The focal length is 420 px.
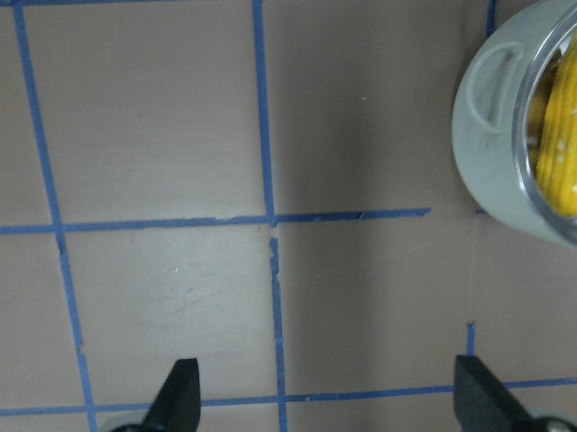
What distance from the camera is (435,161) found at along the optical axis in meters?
0.491

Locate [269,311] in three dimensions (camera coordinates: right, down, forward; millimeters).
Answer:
(-29, 121, 523)

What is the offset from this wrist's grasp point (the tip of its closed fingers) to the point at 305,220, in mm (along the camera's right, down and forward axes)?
(3, -52, 342)

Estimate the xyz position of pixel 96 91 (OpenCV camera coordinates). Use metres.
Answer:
(-0.223, -0.141, 0.473)

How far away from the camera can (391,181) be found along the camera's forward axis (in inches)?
19.50

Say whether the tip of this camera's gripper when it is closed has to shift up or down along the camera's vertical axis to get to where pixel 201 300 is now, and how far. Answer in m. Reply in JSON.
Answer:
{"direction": "down", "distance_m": 0.048}

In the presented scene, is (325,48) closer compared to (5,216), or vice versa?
(325,48)

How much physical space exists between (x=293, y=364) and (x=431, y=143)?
32.3 centimetres

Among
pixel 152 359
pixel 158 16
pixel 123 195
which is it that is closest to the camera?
pixel 158 16

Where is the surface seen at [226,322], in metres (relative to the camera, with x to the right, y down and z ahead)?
(-0.083, 0.136, 0.525)

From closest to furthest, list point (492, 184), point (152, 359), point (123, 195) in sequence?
point (492, 184)
point (123, 195)
point (152, 359)

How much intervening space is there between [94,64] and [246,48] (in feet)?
0.566

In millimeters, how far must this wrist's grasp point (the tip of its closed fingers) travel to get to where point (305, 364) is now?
399

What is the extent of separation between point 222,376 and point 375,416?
0.209m

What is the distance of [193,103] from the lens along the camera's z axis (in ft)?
1.564

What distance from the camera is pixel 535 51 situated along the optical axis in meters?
0.363

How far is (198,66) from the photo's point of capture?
469mm

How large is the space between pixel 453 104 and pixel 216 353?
1.371 ft

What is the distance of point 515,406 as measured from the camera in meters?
0.112

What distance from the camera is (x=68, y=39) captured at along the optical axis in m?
0.462

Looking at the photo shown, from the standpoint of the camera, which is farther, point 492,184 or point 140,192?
point 140,192

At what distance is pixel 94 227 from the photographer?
19.74 inches

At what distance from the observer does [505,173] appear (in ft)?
1.309

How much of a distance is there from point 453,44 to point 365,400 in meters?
0.452

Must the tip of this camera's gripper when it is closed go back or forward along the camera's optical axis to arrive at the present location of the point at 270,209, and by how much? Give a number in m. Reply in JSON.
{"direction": "forward", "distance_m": 0.339}

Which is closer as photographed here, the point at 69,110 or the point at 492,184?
the point at 492,184

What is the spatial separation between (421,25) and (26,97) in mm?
453
